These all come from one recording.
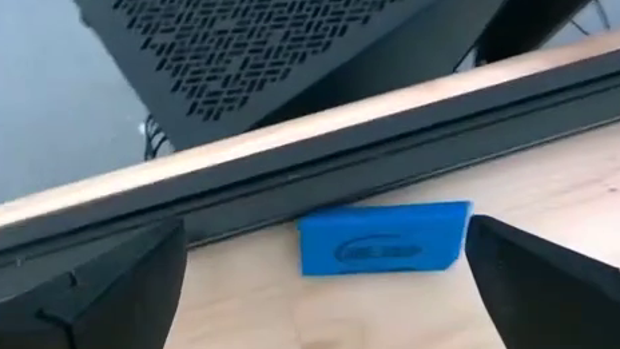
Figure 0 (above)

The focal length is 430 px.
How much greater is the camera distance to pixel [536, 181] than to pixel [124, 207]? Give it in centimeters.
2.8
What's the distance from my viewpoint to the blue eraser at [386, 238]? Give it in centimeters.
12.8
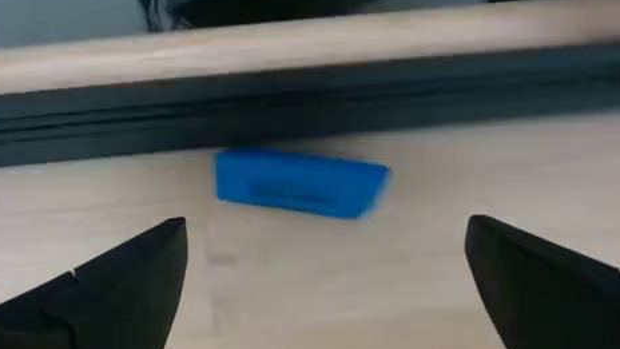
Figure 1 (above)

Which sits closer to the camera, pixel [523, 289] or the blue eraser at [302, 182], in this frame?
pixel [523, 289]
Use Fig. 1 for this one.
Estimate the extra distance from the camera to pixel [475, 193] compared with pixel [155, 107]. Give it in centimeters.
3.0
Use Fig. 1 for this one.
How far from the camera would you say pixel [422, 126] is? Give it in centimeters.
12.6
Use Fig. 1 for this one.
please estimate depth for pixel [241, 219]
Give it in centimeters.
14.2
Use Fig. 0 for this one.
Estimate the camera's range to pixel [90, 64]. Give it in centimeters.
102.7
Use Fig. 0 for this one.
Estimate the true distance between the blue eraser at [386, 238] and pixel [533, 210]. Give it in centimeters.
5.4
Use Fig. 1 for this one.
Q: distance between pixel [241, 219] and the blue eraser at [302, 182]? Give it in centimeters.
2.7
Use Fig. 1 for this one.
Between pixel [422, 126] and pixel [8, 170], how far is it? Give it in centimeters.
13.0
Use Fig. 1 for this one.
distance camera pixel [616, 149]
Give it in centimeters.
14.9
